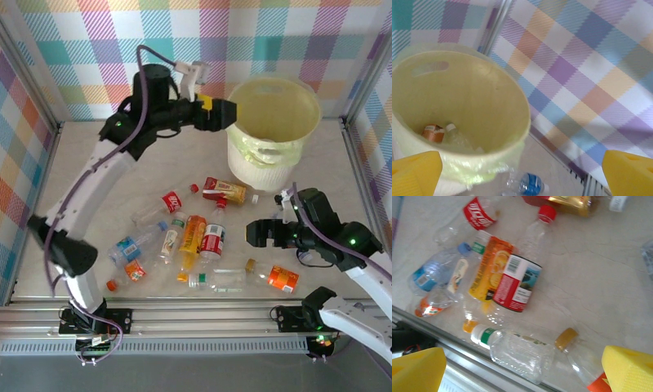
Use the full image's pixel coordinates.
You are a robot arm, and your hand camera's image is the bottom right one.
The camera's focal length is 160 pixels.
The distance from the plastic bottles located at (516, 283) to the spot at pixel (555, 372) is 172 millimetres.
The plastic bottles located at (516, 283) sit 271 millimetres from the camera.
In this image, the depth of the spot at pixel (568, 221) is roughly 301 millimetres.
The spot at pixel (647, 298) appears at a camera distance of 234 millimetres.
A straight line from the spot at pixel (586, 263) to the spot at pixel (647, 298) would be 104 millimetres long.
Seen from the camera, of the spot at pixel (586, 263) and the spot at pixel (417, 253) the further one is the spot at pixel (417, 253).
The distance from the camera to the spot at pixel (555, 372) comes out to 286 millimetres.
